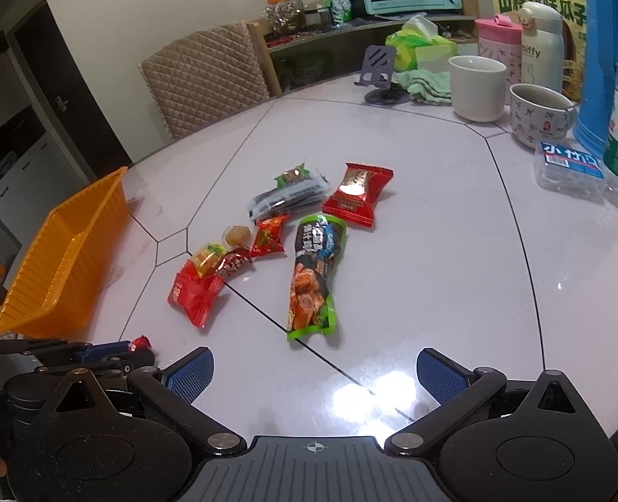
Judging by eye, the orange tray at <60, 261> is 43.0 cm from the camera.
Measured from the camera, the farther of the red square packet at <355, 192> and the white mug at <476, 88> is the white mug.
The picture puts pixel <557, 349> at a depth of 16.6 cm.
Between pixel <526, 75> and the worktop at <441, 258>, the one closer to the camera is the worktop at <441, 258>.
